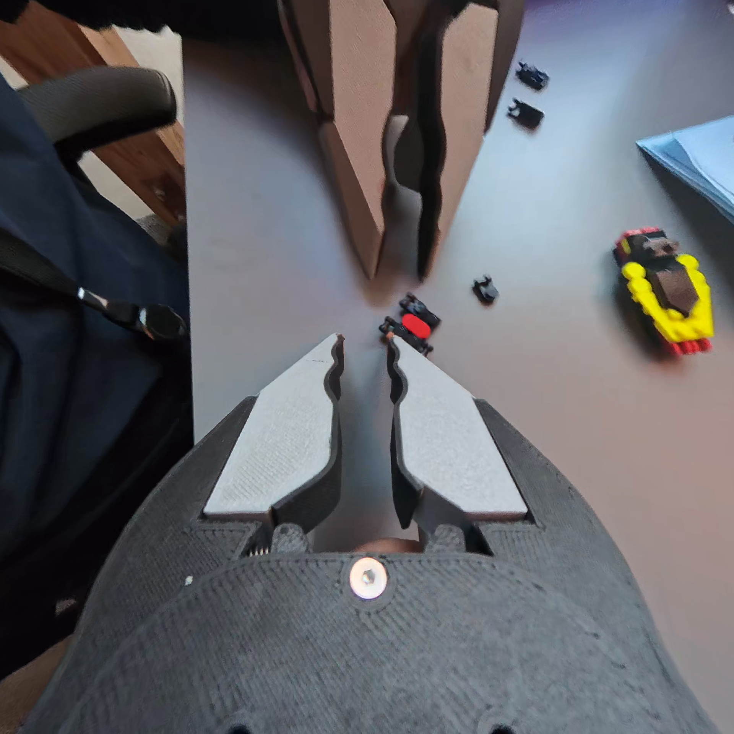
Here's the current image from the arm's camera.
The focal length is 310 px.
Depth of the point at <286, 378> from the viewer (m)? 0.104 meters
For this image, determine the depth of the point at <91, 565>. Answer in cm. 23.5 centimeters
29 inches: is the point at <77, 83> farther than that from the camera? no
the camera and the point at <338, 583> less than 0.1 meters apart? yes
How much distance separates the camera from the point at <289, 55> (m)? 0.222 meters
